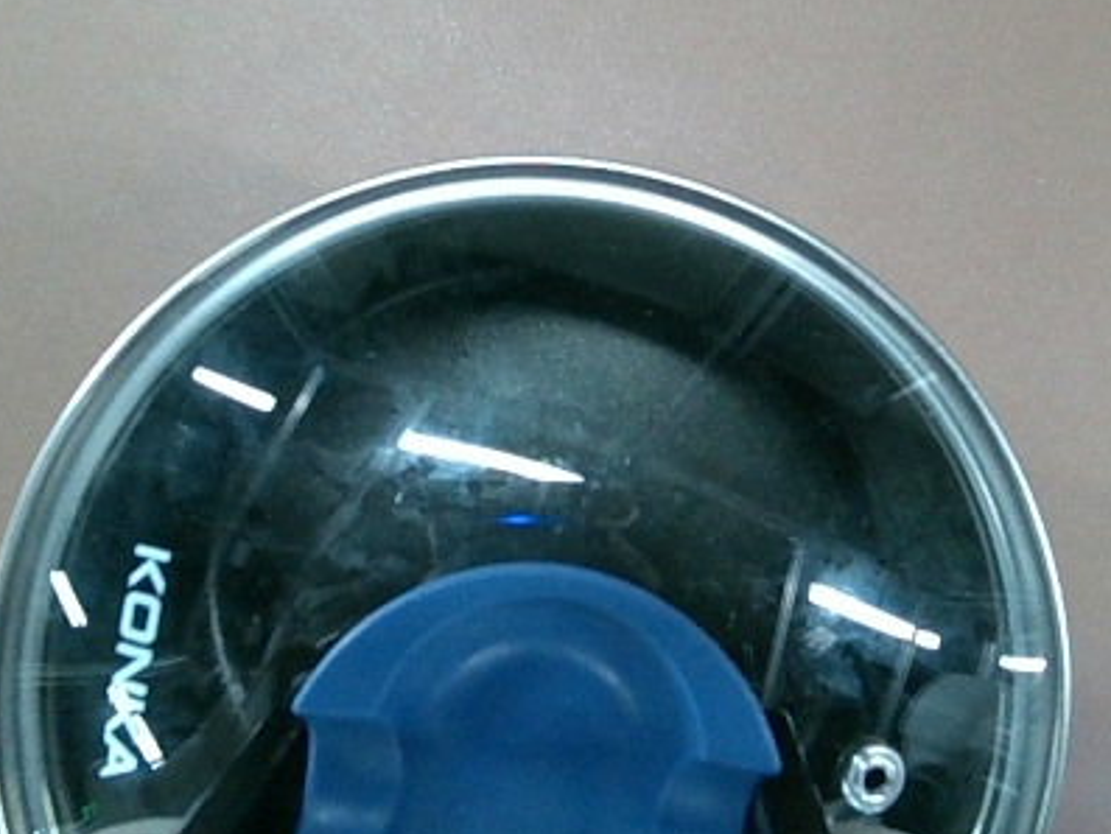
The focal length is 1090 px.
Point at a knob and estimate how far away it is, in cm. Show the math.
Position in the image: (533, 771)
Edge pixels: (306, 786), (759, 786)
Span in pixels = 759 - 306 = 453 px
Physical span: about 5.5 cm
Distance = focal length * physical span / span in pixels = 1090 * 5.5 / 453 = 13.2 cm
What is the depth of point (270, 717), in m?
0.151
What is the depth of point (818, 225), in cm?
26.0
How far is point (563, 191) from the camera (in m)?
0.170
